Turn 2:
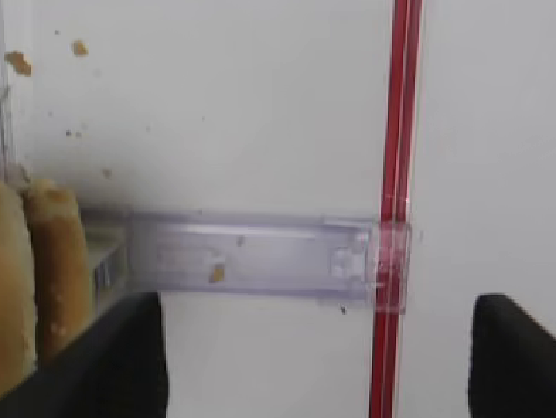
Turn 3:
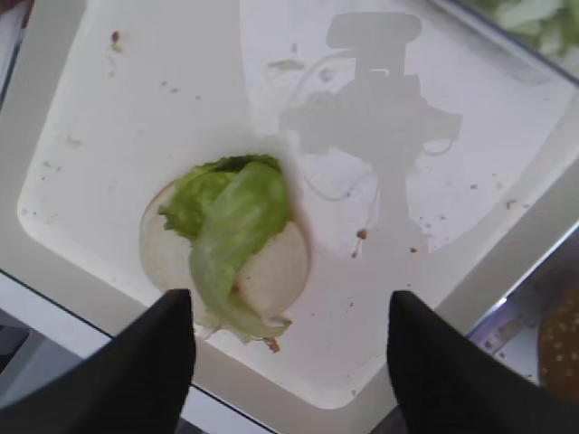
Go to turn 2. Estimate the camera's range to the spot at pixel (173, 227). 29.2 cm
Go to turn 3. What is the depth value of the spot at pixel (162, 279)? 24.8 cm
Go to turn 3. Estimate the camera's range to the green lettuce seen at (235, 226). 20.6 cm
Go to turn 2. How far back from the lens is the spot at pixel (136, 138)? 28.1 cm
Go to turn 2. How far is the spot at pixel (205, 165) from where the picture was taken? 28.2 cm
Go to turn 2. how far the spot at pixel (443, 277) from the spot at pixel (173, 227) 11.5 cm
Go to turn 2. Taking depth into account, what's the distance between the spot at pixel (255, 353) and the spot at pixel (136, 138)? 10.6 cm
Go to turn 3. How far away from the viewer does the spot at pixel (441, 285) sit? 23.4 cm
